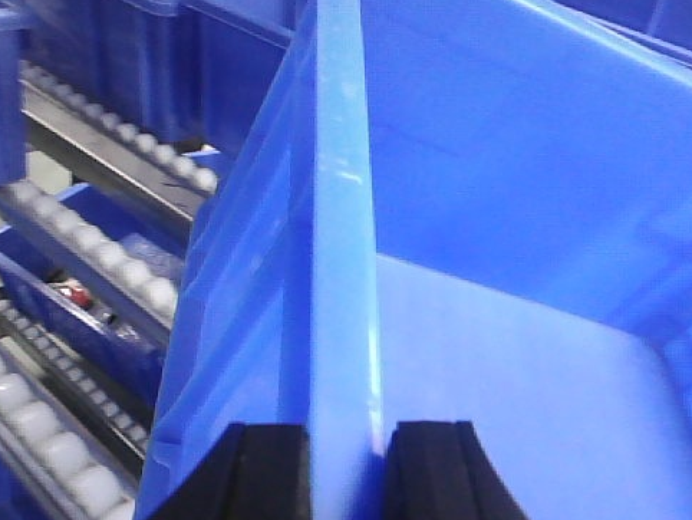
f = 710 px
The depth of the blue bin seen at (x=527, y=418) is 0.374 meters.
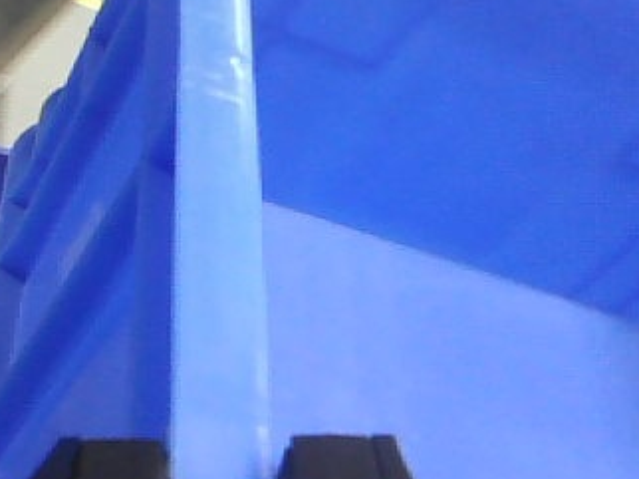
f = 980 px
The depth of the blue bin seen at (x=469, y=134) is 0.361 meters.
